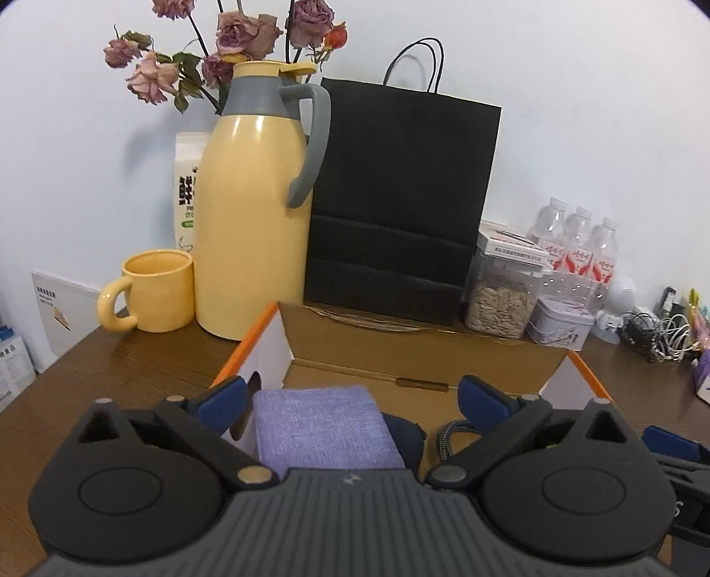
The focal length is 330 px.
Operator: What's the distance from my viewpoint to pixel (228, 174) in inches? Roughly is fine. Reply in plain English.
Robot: That's 12 inches.
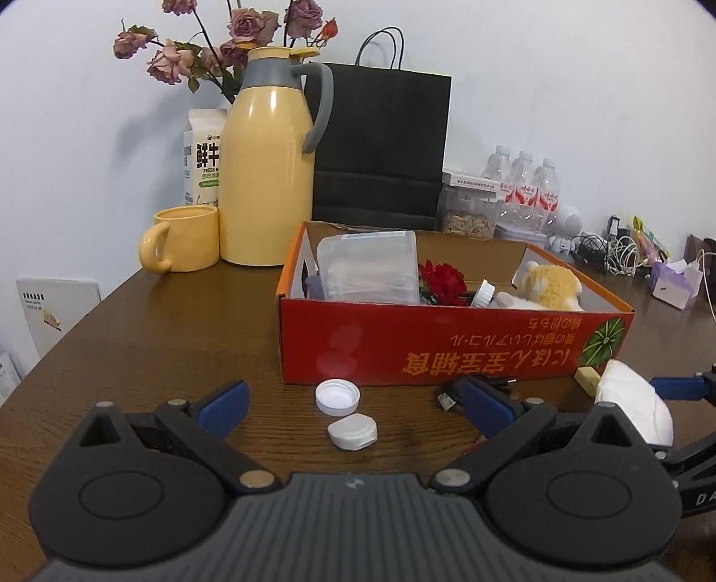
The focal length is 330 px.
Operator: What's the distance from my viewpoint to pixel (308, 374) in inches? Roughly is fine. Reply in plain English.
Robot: That's 9 inches.
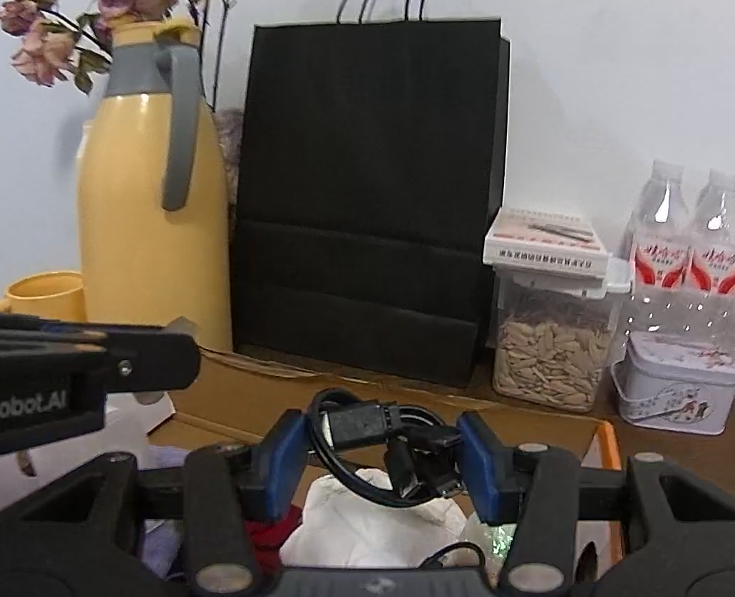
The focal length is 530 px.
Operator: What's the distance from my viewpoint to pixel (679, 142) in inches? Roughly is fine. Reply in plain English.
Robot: That's 18 inches.
